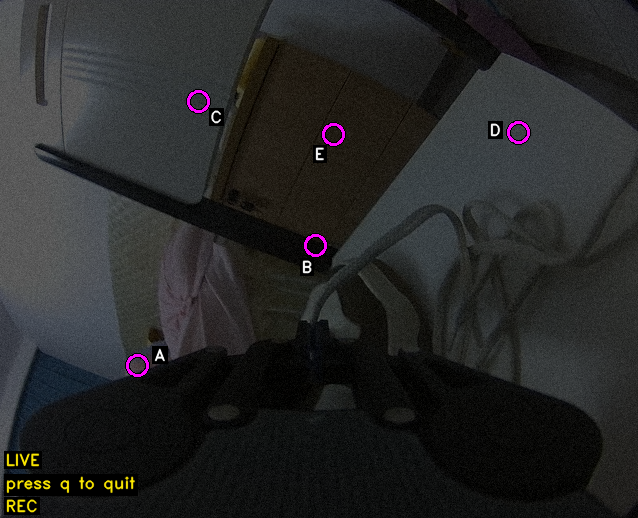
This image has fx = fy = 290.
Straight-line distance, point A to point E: 118.7 cm.
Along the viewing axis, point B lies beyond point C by 16.0 cm.
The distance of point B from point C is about 23.7 cm.
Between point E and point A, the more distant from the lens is point A.
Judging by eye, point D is 14.4 cm from the camera.
